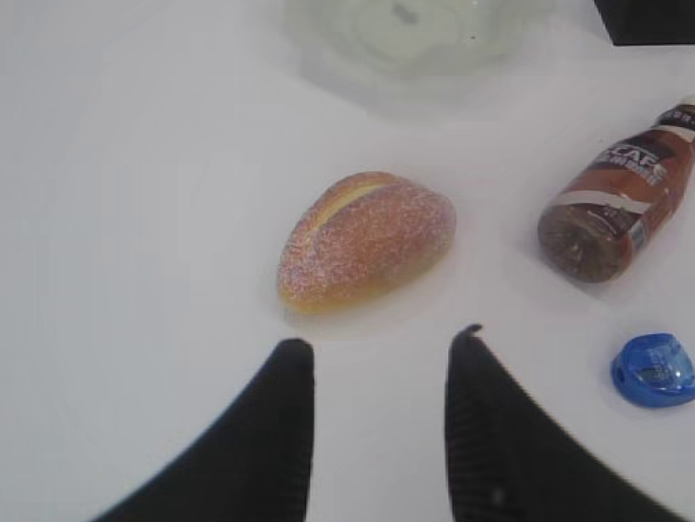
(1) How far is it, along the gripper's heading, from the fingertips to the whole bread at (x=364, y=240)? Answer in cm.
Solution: The whole bread at (x=364, y=240) is 22.4 centimetres ahead.
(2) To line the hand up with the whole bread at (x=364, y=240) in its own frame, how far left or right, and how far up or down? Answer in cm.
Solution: The alignment correction needed for the whole bread at (x=364, y=240) in the gripper's frame is 0.6 centimetres to the left and 7.1 centimetres down.
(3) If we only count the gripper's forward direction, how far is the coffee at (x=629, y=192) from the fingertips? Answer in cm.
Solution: About 26.4 centimetres along the axis.
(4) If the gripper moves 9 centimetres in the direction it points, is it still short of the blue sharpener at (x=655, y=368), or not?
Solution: Yes.
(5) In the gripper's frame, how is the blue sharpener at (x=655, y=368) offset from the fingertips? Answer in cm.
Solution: Shift 14.9 centimetres to the right, 13.7 centimetres down and 20.9 centimetres forward.
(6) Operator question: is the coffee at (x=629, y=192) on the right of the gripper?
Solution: Yes.
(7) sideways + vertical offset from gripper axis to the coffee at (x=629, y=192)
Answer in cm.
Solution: In the gripper frame, pointing the fingers straight at the coffee at (x=629, y=192) calls for a shift of 14.4 centimetres to the right and 5.8 centimetres down.
